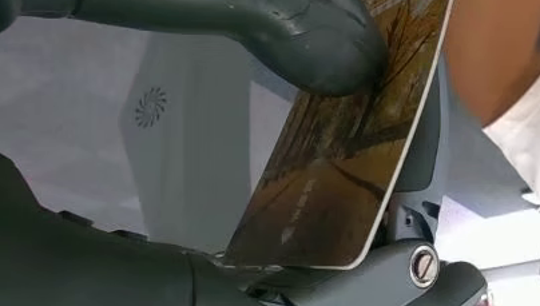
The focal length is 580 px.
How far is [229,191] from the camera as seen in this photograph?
119.5 centimetres

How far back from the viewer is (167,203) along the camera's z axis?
3.721 ft

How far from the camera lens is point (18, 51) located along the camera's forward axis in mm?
2093

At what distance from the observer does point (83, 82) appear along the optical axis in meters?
2.281

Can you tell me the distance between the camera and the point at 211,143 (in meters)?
1.211

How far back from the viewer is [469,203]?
371.7cm

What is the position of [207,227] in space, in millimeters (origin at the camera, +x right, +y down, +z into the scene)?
(-112, 141, 1123)

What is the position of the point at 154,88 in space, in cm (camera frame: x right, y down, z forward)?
(-24.4, -14.0, 130.4)

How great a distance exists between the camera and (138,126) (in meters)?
1.288

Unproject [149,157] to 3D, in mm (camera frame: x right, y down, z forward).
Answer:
(-238, 7, 1219)

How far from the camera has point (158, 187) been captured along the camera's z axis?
1.164 meters

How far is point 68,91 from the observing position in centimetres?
233.4
